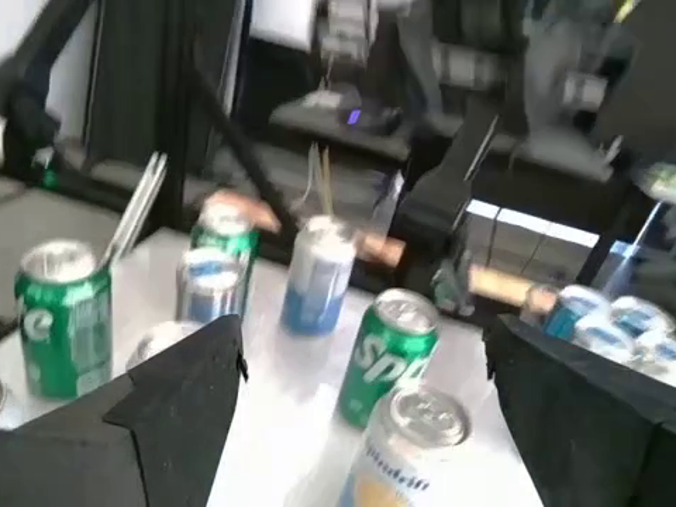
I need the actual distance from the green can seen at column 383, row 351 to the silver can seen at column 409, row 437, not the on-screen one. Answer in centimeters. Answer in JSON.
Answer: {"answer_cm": 10.1}
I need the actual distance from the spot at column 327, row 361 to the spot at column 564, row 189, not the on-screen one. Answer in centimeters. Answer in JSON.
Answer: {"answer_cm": 83.0}
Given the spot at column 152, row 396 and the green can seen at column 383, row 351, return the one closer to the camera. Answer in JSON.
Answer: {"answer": "spot at column 152, row 396"}
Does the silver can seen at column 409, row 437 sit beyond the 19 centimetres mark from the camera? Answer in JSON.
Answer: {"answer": true}
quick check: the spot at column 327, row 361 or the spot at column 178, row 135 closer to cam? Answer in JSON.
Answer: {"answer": "spot at column 327, row 361"}
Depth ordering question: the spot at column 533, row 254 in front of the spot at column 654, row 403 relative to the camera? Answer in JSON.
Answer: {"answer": false}
